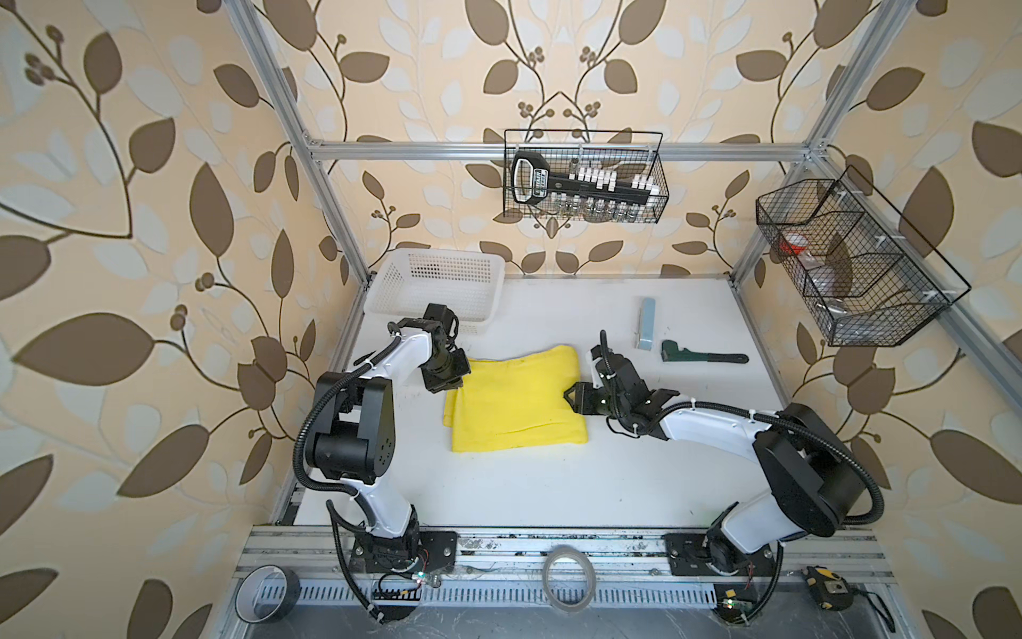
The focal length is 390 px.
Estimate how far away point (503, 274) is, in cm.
109.8
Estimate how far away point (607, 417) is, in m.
0.797
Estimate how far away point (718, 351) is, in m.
1.056
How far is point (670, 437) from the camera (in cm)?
63.3
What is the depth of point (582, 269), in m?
1.248
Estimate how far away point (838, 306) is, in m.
0.734
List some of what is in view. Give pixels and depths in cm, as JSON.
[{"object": "side black wire basket", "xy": [843, 251], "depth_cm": 81.3}, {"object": "red white cup", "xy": [796, 243], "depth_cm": 82.2}, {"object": "green pipe wrench", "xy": [671, 351], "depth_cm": 104.5}]
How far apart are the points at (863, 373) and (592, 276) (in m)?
0.705
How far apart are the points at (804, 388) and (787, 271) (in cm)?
35.9
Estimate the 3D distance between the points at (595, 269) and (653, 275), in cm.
19.1
